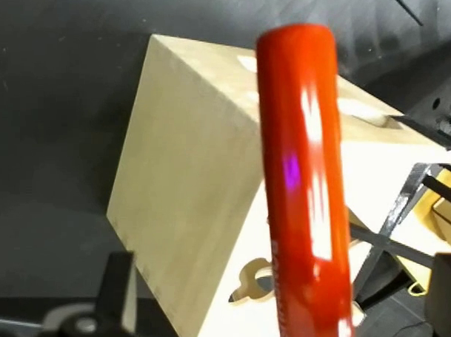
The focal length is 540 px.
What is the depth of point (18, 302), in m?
0.41
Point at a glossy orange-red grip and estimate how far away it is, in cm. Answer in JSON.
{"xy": [297, 75], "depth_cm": 12.5}
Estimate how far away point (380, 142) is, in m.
0.28
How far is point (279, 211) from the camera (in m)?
0.13
